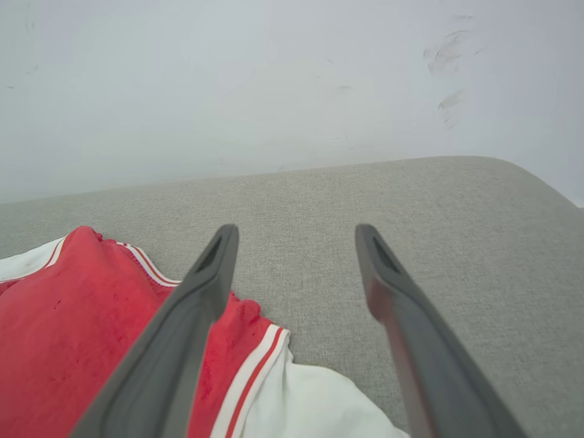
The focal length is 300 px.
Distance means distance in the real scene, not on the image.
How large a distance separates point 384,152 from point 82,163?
66.5cm

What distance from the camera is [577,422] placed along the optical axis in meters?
0.164

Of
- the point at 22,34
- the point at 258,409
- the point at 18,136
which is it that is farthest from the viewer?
the point at 18,136

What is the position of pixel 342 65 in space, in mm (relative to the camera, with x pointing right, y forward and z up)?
(93, 540, 283)

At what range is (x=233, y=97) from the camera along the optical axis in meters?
0.571

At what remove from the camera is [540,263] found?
10.28 inches

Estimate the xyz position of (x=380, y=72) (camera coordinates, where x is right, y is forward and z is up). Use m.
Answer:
(0.165, 0.546, 0.275)

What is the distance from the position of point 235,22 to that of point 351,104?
0.840 ft

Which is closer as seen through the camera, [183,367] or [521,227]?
[183,367]

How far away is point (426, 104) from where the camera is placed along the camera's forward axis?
58.0 cm

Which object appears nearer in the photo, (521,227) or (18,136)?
(521,227)

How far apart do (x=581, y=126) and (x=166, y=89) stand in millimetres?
865

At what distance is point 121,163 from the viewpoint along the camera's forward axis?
0.652m

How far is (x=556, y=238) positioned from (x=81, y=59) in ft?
2.499

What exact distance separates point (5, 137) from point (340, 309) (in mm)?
795

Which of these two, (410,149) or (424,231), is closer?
(424,231)

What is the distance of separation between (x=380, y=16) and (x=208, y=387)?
585 millimetres

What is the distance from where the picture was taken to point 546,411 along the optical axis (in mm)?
171

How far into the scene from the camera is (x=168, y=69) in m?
0.543

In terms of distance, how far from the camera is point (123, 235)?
1.158 feet

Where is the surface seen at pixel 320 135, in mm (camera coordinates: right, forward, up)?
(60, 617, 174)

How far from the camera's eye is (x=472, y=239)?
0.291 m

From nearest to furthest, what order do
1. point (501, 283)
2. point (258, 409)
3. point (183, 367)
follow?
1. point (183, 367)
2. point (258, 409)
3. point (501, 283)
